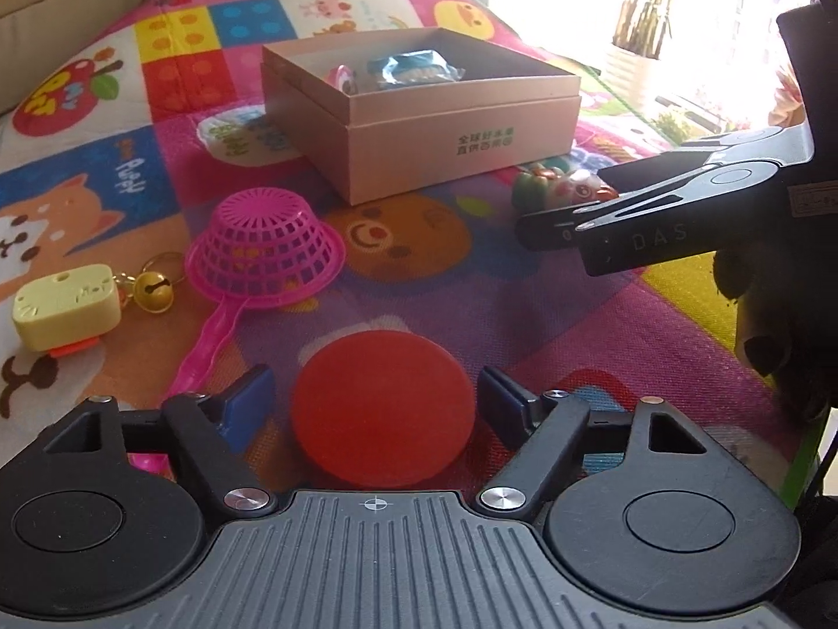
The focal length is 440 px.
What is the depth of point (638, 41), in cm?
139.1
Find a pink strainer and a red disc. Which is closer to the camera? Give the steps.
Pink strainer: at (268, 244), depth: about 19.1 cm
Red disc: at (382, 410), depth: about 13.0 cm
Depths: 13.0 < 19.1
Answer: red disc
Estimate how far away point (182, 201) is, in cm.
26.9
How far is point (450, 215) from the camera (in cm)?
25.4
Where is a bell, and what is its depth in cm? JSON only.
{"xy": [153, 294], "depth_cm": 18.4}
